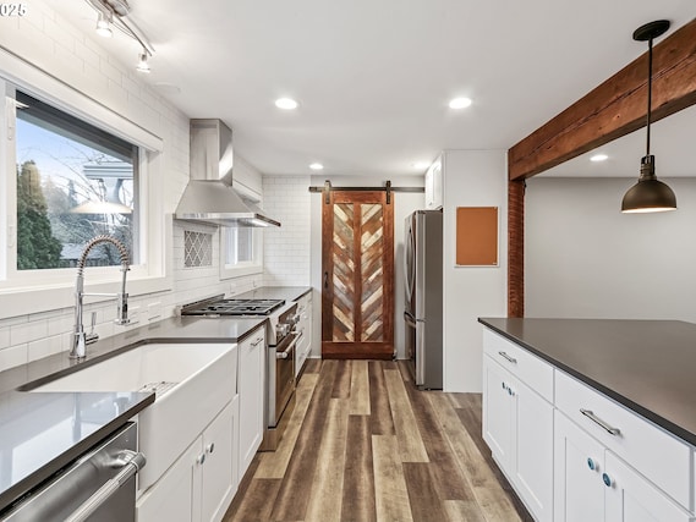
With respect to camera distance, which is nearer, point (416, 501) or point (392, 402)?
point (416, 501)

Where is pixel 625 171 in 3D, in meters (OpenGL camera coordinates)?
(3.26, 1.05, -4.25)

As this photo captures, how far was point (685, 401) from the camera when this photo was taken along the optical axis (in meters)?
1.05

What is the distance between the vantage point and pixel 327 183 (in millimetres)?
4938

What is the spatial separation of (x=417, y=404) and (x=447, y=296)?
3.50 ft

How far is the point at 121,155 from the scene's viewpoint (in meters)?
2.33

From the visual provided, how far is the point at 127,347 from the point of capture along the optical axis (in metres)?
1.80

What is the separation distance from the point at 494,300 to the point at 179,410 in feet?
10.3

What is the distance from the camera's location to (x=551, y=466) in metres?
1.57

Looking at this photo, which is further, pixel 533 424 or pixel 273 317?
pixel 273 317

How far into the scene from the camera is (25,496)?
29.5 inches

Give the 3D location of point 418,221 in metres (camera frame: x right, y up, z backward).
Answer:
(0.73, 0.40, -3.80)

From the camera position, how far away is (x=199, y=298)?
3.10 meters

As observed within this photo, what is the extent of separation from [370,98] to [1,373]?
2335 mm

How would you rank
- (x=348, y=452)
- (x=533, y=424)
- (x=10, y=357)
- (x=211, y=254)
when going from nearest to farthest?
(x=10, y=357) → (x=533, y=424) → (x=348, y=452) → (x=211, y=254)

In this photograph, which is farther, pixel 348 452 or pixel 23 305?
pixel 348 452

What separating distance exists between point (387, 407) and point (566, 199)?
345 cm

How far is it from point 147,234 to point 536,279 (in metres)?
4.32

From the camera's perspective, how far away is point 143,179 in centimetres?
249

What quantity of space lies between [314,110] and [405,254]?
2144 mm

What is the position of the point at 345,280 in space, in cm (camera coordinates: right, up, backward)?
(-2, -26, -499)

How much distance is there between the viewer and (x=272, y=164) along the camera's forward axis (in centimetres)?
444

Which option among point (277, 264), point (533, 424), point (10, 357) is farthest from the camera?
point (277, 264)
